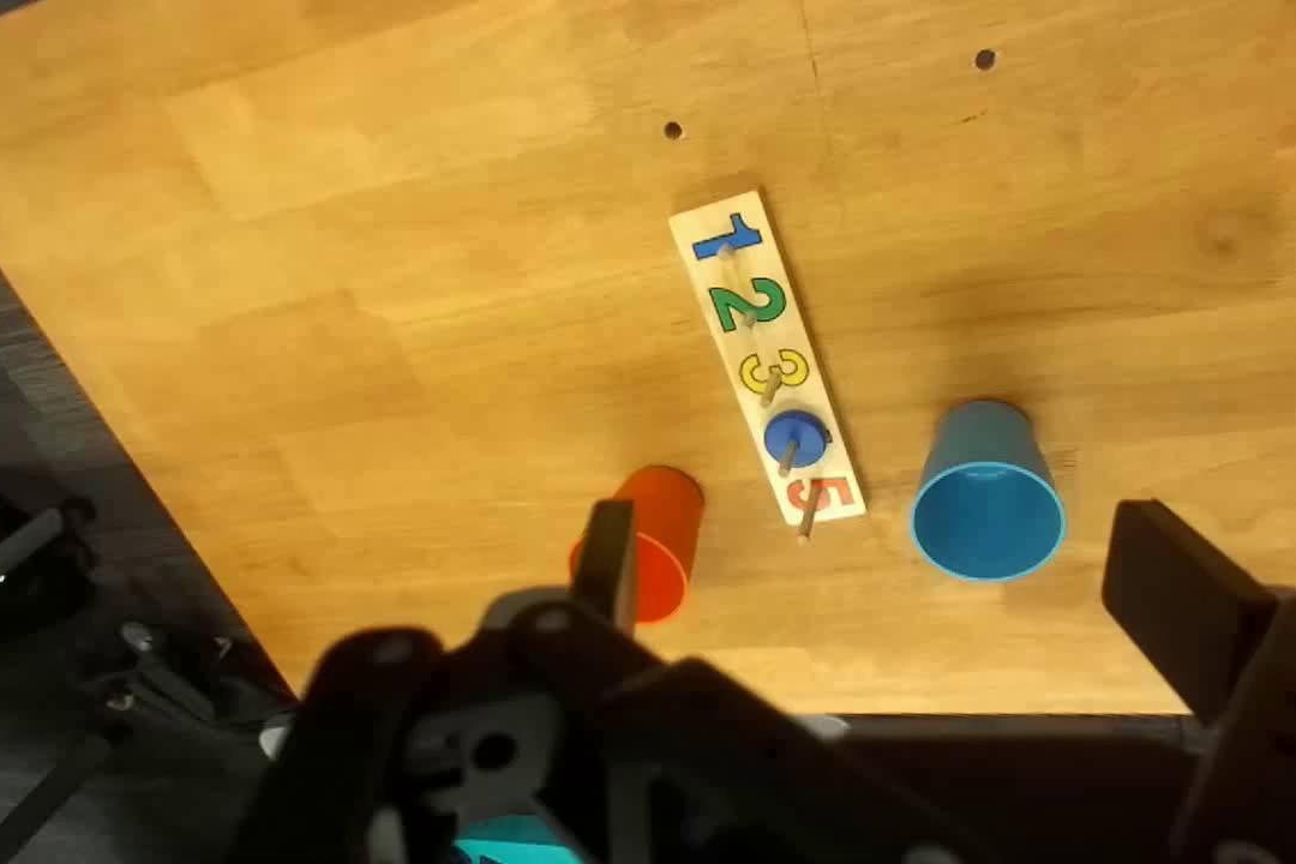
How wide is the blue cup at [988, 511] from the gripper's point of view in cm? Just the number.
=> 7.8
